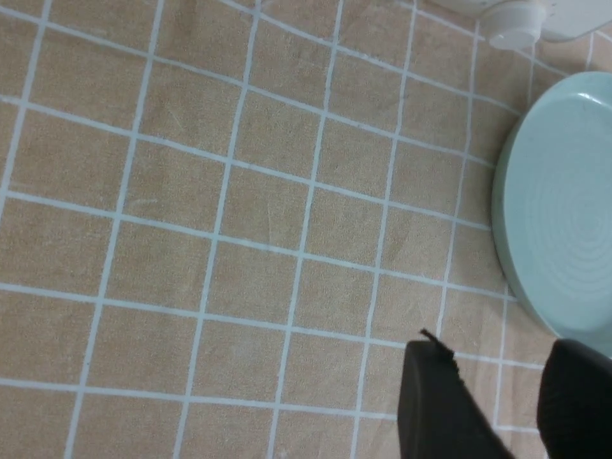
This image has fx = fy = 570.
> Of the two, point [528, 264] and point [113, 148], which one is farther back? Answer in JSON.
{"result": "point [528, 264]"}
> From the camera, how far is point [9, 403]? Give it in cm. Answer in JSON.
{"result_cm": 23.6}
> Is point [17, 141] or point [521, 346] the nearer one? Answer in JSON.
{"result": "point [17, 141]"}
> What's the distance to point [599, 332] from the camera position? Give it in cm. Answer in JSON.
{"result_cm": 40.5}
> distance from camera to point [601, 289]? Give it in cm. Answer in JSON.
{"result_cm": 41.6}
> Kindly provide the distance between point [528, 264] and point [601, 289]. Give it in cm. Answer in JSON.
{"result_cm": 6.9}
